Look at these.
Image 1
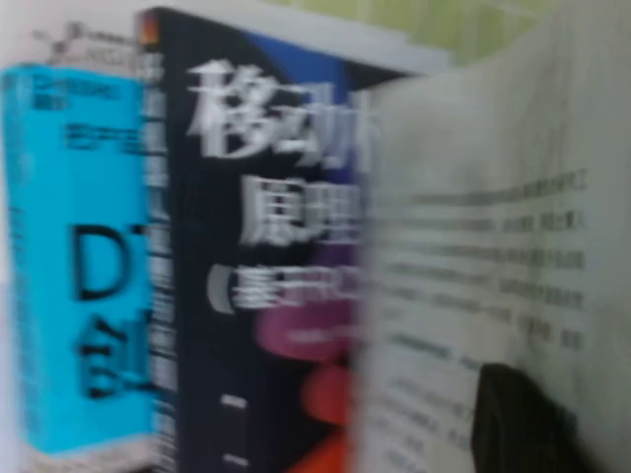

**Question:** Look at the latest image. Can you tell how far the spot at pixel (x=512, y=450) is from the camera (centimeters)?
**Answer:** 8 cm

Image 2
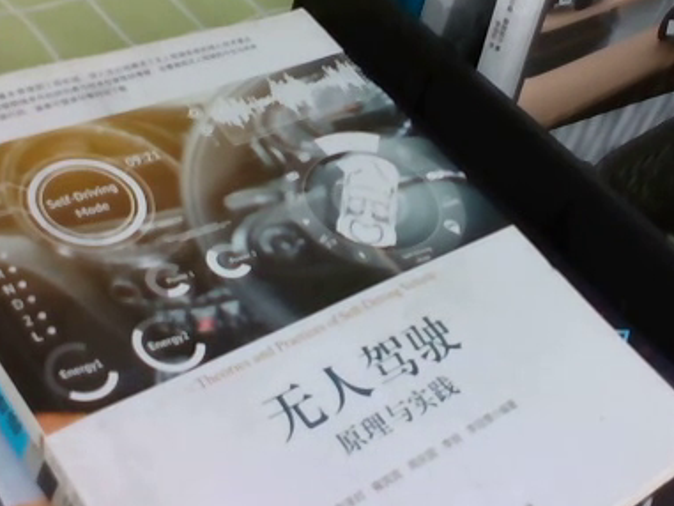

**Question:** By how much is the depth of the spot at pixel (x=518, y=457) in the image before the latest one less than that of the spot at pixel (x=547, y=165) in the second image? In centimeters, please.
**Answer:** 32 cm

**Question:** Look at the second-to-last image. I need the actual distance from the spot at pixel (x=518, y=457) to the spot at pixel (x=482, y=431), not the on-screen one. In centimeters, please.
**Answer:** 3 cm

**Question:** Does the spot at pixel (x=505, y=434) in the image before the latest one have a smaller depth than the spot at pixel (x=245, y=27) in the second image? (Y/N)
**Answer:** Y

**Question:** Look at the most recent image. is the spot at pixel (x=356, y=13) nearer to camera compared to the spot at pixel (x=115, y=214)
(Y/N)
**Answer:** N

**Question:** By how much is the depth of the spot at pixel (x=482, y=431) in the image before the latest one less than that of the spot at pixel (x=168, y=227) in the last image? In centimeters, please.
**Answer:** 24 cm

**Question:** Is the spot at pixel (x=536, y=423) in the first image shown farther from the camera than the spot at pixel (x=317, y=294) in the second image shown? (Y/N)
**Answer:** N

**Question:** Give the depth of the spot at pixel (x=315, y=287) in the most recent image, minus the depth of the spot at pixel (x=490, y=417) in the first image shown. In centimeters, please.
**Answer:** 25 cm

